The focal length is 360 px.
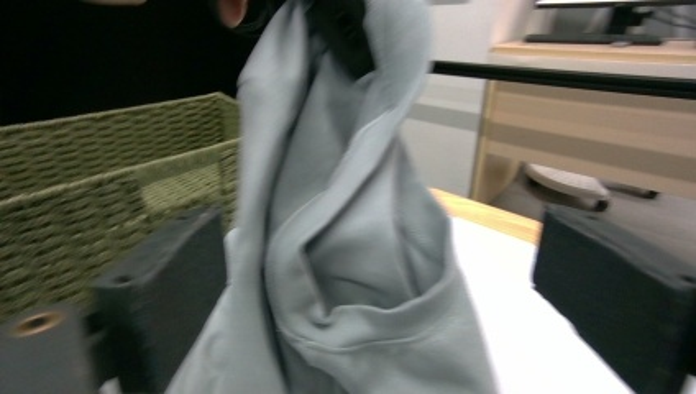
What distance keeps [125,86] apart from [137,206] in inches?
39.81

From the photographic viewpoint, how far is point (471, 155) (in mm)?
1484

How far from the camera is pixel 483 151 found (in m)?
1.483

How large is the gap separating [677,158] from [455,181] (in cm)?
72.5

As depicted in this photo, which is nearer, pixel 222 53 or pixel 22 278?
pixel 22 278

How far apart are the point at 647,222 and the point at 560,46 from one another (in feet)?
2.979

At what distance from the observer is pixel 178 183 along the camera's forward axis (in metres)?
0.360

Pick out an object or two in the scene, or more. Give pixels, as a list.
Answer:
- garment (345,229)

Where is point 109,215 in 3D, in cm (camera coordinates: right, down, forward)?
(-21.5, 1.7, 31.9)

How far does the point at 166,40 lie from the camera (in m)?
1.194

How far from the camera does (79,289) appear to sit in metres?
0.318

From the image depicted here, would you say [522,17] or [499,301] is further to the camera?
[522,17]

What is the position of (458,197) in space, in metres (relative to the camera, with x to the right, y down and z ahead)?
(0.175, 0.002, 0.561)

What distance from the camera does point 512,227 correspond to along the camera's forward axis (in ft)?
1.598

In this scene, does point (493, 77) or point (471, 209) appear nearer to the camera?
point (471, 209)

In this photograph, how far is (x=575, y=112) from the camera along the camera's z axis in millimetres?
1220

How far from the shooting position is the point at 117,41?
107.8 cm

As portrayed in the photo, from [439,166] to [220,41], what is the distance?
1.030 metres
